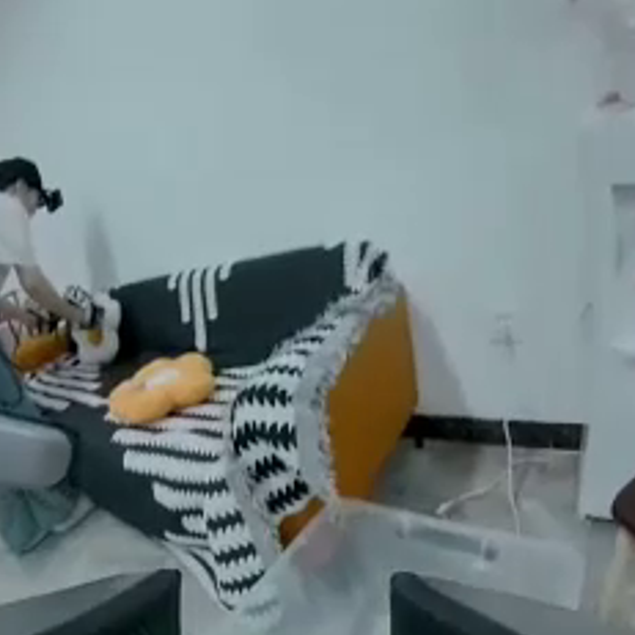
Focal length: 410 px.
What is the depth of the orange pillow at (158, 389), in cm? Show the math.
Physical size ≈ 27.1 cm
Opposite edges: (111, 409), (210, 369)
Apparent size = √((210 − 111)² + (409 − 369)²) = 107 px
Depth = focal length × physical size / apparent size = 410 × 27.1 / 107 = 103.8 cm
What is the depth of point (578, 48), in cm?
54.9
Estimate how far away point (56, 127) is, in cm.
148.6
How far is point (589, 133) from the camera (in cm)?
52.7
